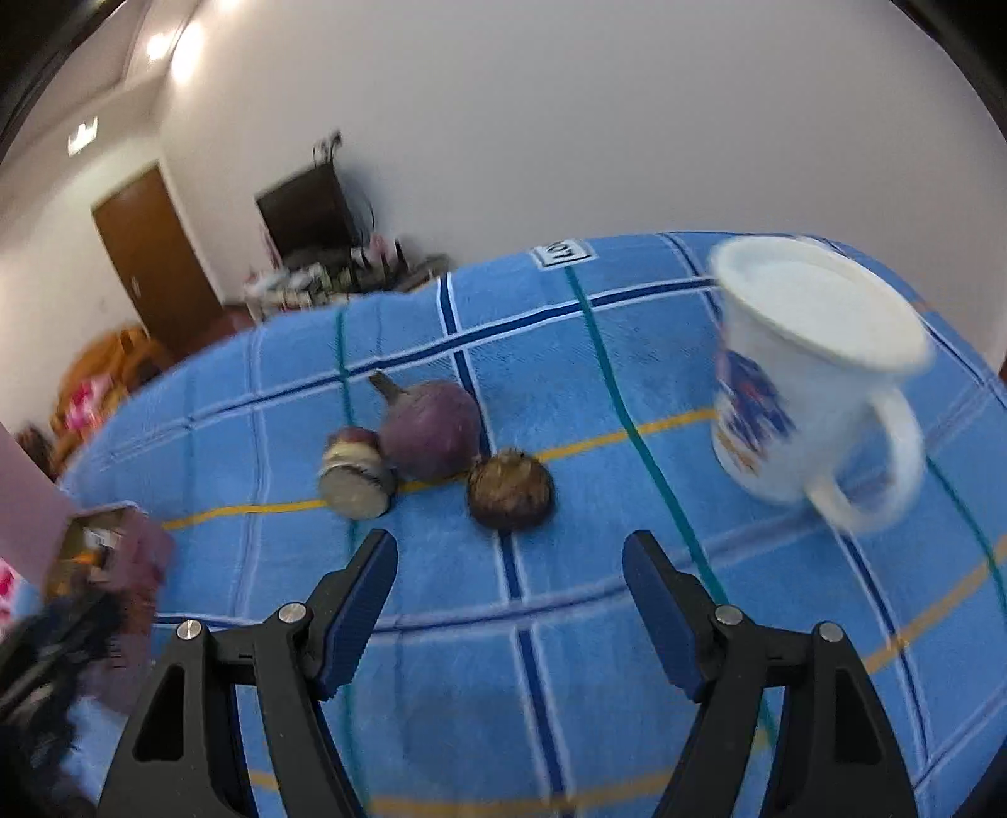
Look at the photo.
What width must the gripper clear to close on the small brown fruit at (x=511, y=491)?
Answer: 0.039 meters
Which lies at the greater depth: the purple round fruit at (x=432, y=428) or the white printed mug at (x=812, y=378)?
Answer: I'd go with the purple round fruit.
